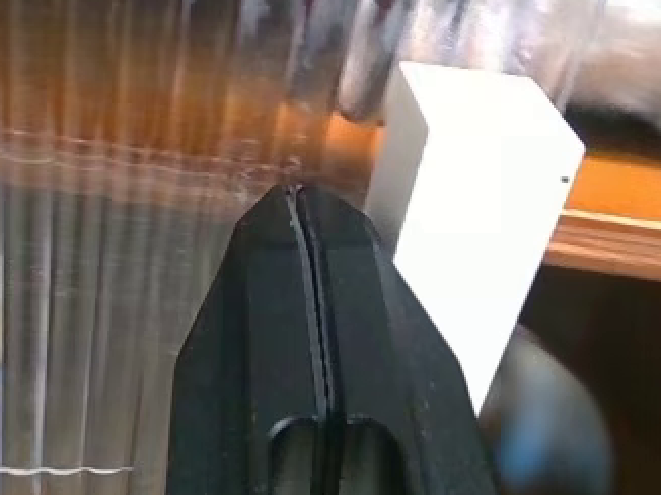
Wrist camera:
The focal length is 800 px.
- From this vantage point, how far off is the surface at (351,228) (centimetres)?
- 9.1 centimetres
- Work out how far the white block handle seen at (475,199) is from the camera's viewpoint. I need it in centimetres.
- 10.0 centimetres
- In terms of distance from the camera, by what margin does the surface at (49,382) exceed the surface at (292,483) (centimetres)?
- 7.6 centimetres
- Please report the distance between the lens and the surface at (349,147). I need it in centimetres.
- 12.3 centimetres
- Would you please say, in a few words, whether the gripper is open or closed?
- It is closed.
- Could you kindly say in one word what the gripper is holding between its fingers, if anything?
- Nothing
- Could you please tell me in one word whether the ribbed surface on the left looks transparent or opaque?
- Transparent
